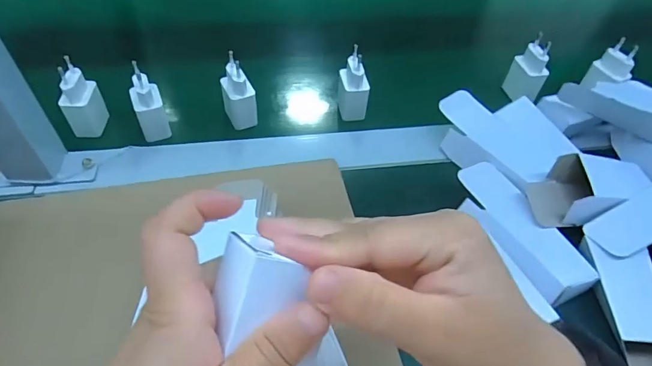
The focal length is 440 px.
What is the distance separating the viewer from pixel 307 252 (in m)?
0.169

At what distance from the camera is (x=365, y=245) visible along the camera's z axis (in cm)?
17.0

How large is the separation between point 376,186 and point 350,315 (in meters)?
0.268

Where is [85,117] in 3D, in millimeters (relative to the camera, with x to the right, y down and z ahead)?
(-242, -66, 438)

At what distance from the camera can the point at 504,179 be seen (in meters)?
0.398

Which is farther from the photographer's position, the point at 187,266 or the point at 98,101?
the point at 98,101

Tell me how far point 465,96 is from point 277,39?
70.0 centimetres

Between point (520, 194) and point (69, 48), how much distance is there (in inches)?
27.70

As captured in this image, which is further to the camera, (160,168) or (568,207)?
(160,168)

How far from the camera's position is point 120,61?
0.793m

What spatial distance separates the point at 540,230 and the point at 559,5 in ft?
6.835

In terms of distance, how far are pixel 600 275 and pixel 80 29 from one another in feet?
2.564

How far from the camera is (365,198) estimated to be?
410mm

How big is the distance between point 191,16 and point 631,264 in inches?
31.73

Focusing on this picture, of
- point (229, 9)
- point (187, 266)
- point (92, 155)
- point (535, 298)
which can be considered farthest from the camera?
point (229, 9)

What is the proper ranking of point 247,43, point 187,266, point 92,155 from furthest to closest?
1. point 247,43
2. point 92,155
3. point 187,266

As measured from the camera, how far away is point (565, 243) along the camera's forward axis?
35.8cm

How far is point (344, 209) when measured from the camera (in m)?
0.401

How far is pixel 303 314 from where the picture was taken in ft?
0.536

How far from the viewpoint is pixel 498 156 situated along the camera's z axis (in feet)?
1.363

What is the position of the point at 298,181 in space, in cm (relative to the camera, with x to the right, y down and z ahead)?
(-2.7, -0.1, 42.0)

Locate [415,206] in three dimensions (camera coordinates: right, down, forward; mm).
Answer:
(83, 21, 404)

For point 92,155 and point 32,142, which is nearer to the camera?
point 32,142
